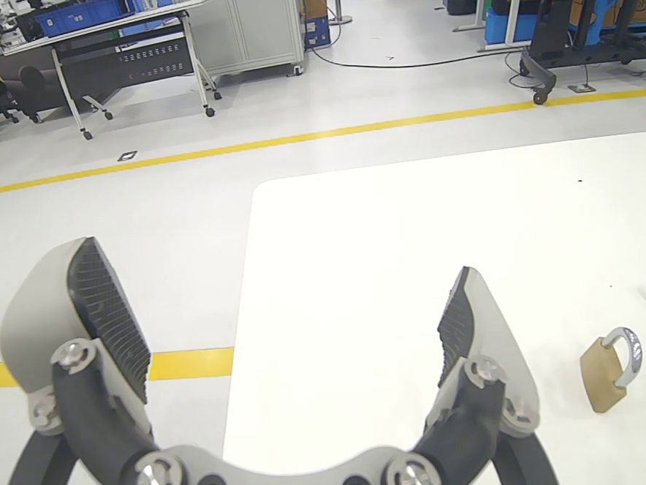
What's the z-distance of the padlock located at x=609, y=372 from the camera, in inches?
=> I'd say 9.1 inches.
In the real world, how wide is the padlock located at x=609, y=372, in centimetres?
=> 3.6 centimetres, roughly.
